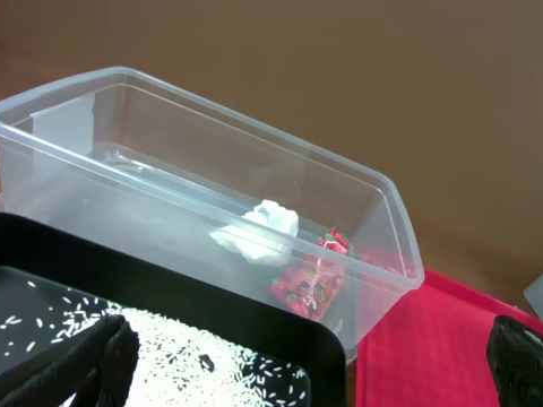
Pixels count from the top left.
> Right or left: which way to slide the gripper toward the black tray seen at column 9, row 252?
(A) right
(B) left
B
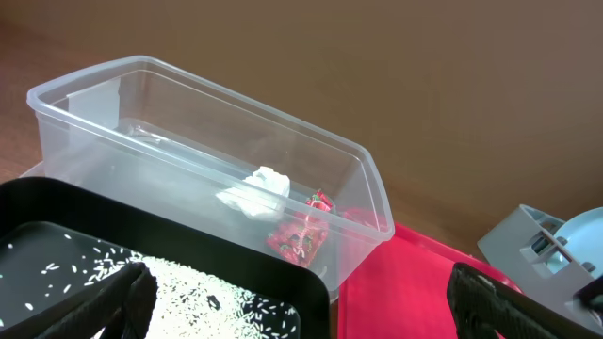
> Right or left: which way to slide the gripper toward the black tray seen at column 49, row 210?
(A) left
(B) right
A
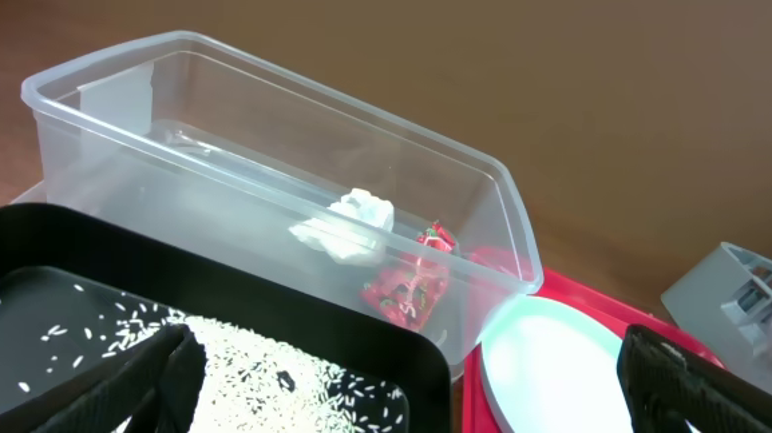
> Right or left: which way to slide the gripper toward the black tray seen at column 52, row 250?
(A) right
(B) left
B
